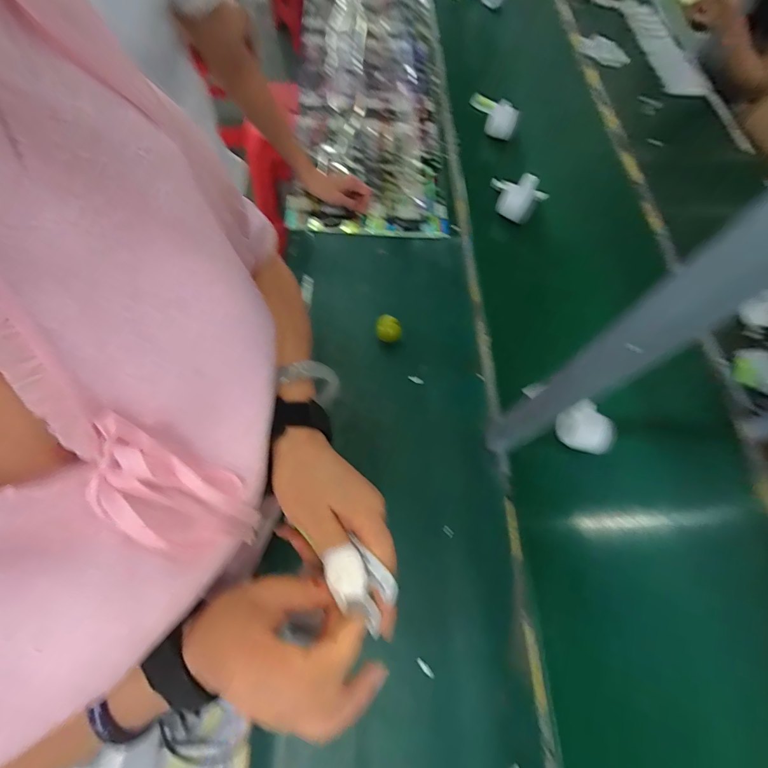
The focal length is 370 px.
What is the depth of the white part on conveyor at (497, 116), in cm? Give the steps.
Edge pixels: (469, 103), (519, 116)
Physical size ≈ 13.1 cm
Size in pixels = √((519 − 469)² + (116 − 103)²) = 52 px
Depth = focal length × physical size / size in pixels = 370 × 13.1 / 52 = 93.2 cm
